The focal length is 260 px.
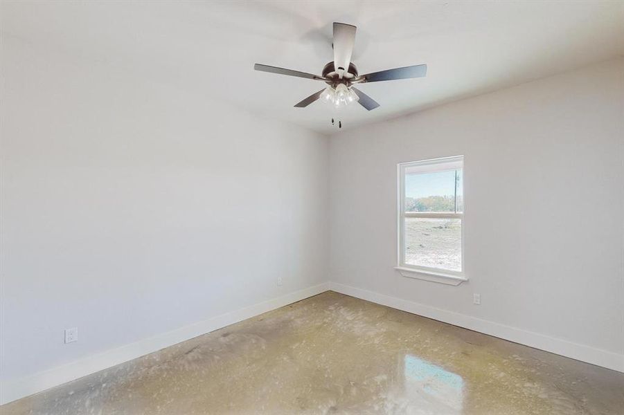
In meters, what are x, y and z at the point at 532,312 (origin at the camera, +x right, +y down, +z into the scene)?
(2.18, 1.03, 2.60)

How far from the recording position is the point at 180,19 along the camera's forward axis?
1776 mm

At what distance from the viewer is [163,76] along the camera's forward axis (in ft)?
8.23

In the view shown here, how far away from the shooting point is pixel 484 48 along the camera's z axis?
2.07 meters

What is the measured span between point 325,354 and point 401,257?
1.77 metres

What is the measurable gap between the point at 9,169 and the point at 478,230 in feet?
13.8

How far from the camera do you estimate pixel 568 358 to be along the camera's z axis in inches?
93.6

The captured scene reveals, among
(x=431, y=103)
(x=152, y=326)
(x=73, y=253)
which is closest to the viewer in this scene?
(x=73, y=253)

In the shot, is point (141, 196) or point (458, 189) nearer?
point (141, 196)

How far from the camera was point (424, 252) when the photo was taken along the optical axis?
3480 millimetres

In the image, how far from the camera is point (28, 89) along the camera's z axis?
1983mm

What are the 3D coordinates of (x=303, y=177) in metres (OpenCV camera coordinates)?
(-0.13, -0.47, 4.11)

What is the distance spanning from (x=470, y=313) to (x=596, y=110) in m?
2.27

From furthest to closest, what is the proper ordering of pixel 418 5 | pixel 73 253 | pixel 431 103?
pixel 431 103, pixel 73 253, pixel 418 5

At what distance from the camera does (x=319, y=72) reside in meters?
2.41

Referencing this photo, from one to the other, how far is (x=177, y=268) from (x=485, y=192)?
3.41m

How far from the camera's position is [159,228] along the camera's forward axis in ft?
8.59

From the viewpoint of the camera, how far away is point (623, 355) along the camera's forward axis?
2178 millimetres

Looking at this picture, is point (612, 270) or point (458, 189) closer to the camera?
point (612, 270)

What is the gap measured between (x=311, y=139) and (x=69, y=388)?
3.78 m

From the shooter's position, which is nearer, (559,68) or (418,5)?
(418,5)

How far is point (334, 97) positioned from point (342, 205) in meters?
2.42

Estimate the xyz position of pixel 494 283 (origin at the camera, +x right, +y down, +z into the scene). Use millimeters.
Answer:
(1964, 815, 2836)
